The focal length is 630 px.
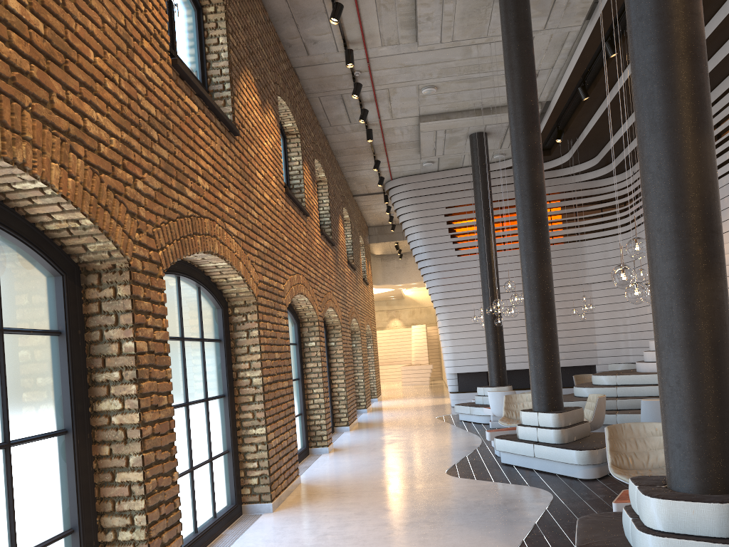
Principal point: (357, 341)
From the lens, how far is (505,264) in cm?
1591

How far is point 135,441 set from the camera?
148 inches

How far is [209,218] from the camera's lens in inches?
209

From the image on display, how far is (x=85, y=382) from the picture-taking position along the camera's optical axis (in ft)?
12.3

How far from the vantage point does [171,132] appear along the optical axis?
15.2ft

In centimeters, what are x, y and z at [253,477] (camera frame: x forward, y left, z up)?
(658, 108, -143)

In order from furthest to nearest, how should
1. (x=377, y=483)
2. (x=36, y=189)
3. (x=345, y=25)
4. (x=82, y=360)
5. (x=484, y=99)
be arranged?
(x=484, y=99) → (x=345, y=25) → (x=377, y=483) → (x=82, y=360) → (x=36, y=189)

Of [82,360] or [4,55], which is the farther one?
[82,360]

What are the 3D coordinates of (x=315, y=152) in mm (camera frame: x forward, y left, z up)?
(11420, 768, 3444)

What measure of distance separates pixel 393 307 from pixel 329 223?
80.5 ft

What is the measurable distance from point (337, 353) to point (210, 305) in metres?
7.05

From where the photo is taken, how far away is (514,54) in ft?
25.4

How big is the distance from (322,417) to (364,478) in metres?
2.48

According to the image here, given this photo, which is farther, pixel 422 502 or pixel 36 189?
pixel 422 502

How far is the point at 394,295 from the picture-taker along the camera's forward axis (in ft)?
113

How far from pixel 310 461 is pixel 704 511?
278 inches

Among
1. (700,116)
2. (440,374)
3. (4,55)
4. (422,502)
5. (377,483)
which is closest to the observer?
(4,55)

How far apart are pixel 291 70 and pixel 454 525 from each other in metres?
7.36

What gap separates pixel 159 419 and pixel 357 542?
6.96ft

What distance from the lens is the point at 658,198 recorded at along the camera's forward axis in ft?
11.0

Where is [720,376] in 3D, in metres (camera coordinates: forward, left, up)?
(3.24, -1.87, -0.18)

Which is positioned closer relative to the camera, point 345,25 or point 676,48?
point 676,48

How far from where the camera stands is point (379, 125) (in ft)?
41.5
